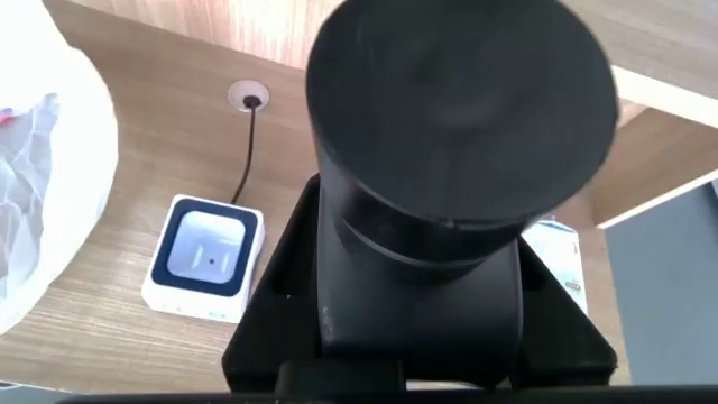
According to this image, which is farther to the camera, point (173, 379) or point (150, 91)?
point (150, 91)

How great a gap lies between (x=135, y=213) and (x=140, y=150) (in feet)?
0.28

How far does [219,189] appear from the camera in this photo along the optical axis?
46.8 cm

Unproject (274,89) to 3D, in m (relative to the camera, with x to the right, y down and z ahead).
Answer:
(-0.127, -0.163, 0.552)

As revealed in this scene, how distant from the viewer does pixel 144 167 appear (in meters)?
0.45

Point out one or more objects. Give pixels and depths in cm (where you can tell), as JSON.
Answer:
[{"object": "bag", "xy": [46, 168]}, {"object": "scanner", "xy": [208, 253], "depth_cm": 38.1}]

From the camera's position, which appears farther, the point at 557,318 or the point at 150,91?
the point at 150,91

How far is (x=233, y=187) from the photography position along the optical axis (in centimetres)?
47.4

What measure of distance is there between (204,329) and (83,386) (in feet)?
0.38

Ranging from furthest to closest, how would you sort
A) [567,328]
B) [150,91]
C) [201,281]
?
[150,91], [201,281], [567,328]

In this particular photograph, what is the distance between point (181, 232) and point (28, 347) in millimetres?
178

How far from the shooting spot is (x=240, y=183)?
0.48 metres

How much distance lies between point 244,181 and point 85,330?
231 millimetres

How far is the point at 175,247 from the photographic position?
37.0 cm

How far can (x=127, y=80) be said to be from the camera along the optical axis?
497 mm

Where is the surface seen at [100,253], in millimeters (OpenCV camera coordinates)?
(-285, 61, 401)

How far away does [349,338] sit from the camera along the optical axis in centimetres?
6.8

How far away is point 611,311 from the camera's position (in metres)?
0.53
